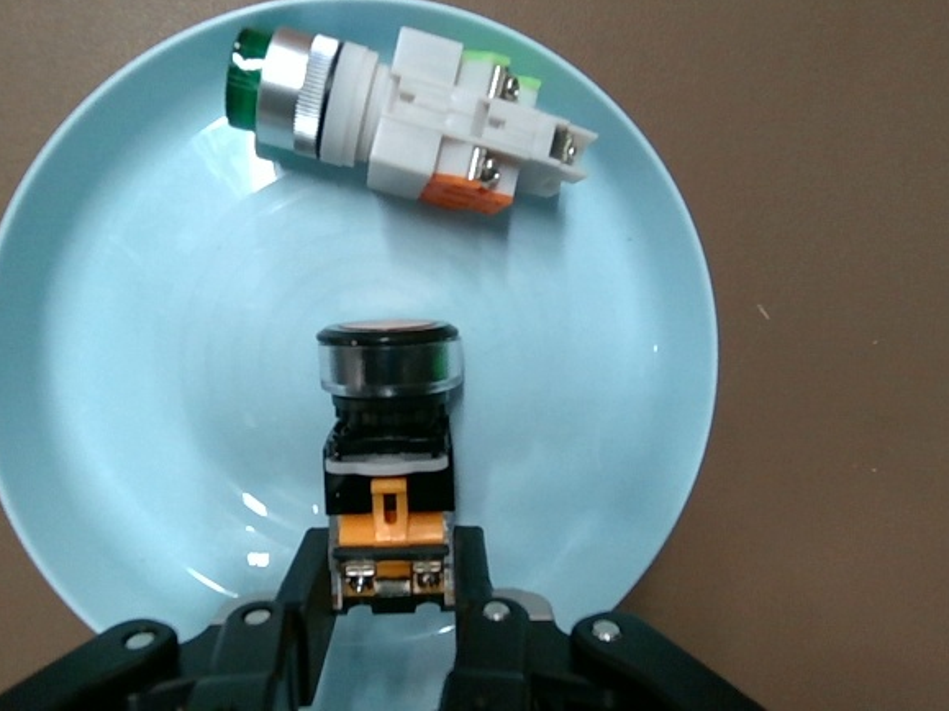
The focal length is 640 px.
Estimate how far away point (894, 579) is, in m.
0.205
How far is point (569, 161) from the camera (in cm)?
14.6
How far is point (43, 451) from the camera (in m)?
0.159
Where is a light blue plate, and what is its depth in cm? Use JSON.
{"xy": [169, 269], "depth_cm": 16.4}
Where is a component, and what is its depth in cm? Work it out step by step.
Pixel: (449, 133)
Opposite edges: (230, 62), (579, 162)
Span in the image = sqrt((579 - 230)^2 + (162 - 62)^2) = 363 px
Real span ≈ 8.1 cm
Depth = focal length * real span / span in the image = 640 * 8.1 / 363 = 14.3 cm
